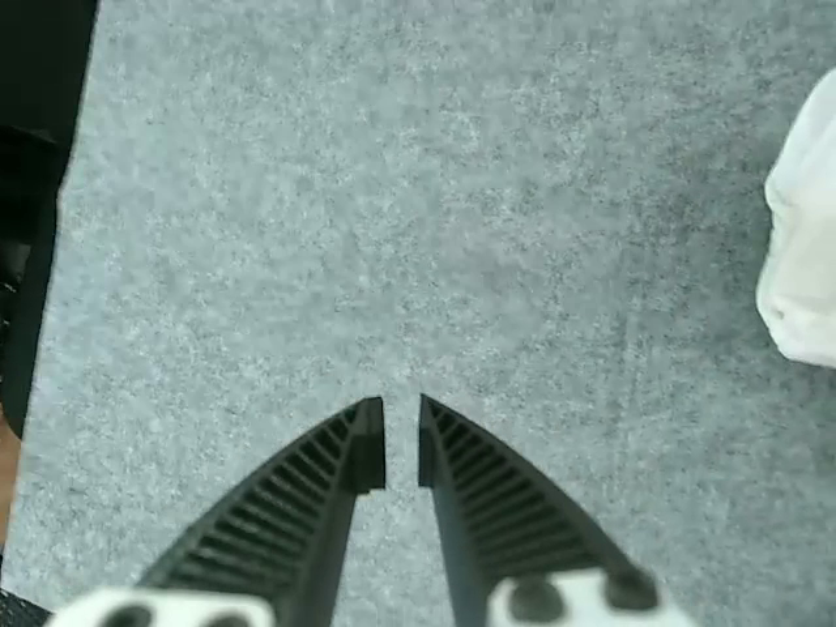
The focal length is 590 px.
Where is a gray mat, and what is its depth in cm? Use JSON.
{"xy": [392, 196], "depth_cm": 32.4}
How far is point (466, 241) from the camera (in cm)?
30.8
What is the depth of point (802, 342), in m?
0.25
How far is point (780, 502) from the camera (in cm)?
25.4
